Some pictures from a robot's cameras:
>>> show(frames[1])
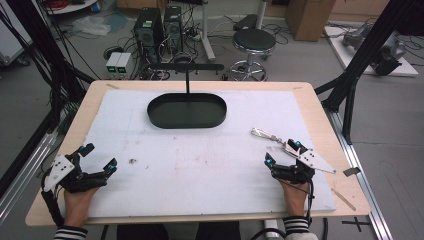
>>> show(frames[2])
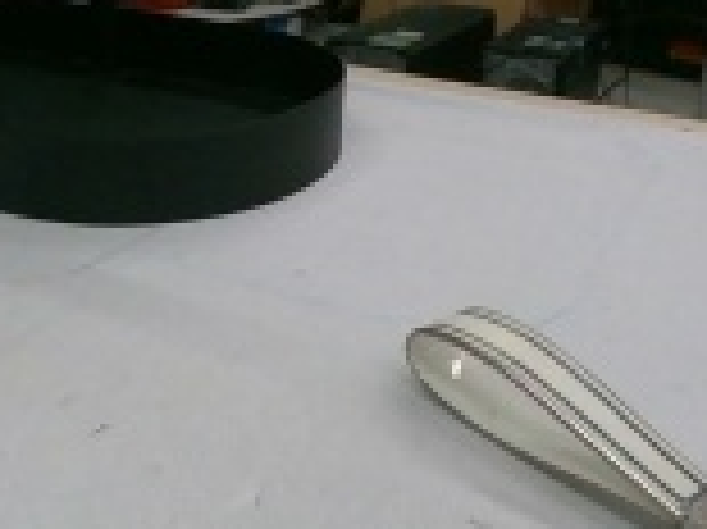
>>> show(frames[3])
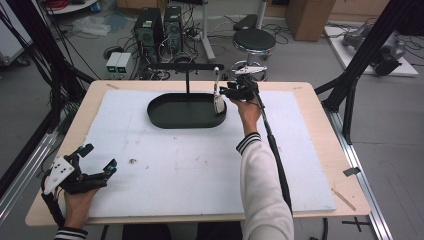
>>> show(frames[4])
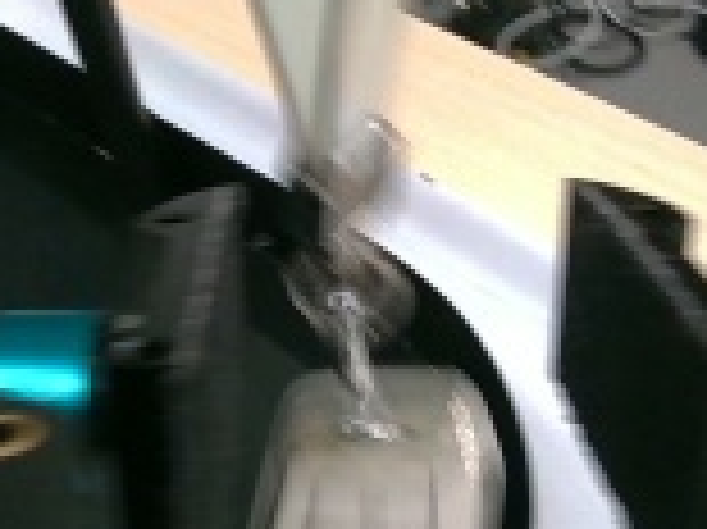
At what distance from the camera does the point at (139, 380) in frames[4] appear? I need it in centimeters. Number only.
7.9

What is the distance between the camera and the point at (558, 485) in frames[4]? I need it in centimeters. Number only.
22.8

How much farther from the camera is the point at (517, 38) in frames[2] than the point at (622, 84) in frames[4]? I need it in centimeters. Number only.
47.8

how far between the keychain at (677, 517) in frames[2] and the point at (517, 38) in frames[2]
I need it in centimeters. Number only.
176.9

